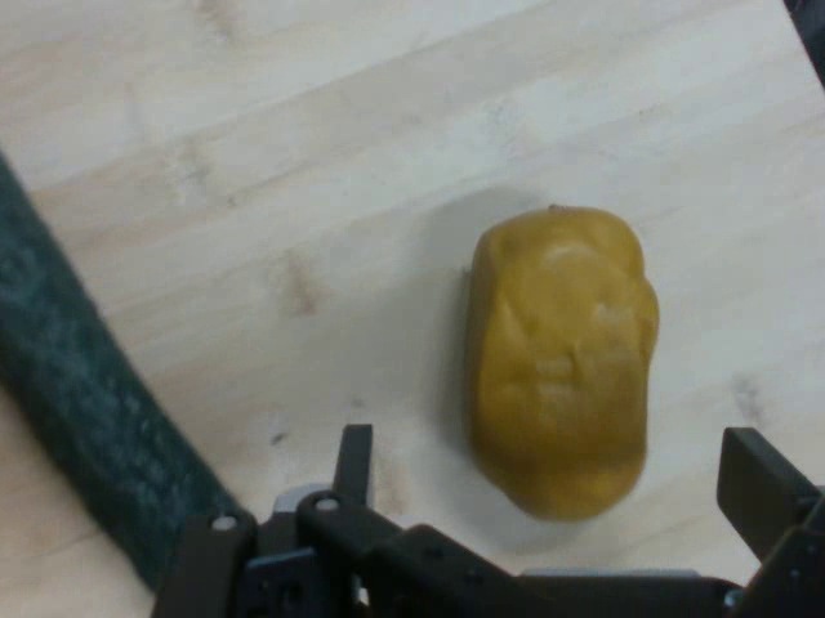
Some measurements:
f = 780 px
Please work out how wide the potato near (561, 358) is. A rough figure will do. 52 mm.
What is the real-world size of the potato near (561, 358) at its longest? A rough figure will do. 93 mm.
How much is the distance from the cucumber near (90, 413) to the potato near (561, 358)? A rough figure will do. 136 mm.
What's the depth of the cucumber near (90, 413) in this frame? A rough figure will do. 227 mm.
